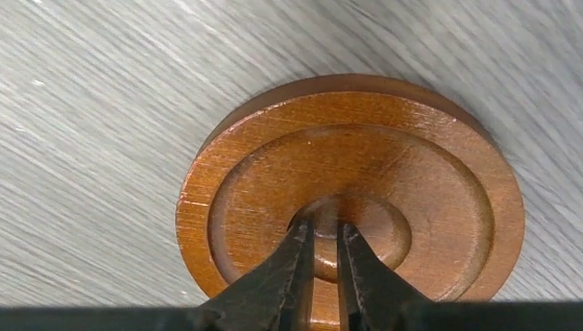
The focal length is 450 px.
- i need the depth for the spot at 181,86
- The camera sees the spot at 181,86 at a depth of 13.0cm.
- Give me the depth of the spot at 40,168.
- The spot at 40,168 lies at roughly 15.2cm from the camera.
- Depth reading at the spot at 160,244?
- Measured from the camera, the spot at 160,244 is 16.6cm away.
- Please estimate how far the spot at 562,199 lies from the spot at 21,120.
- Between the spot at 562,199 and the spot at 21,120, the distance is 16.9cm.
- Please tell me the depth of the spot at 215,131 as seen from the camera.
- The distance from the camera to the spot at 215,131 is 13.3cm.
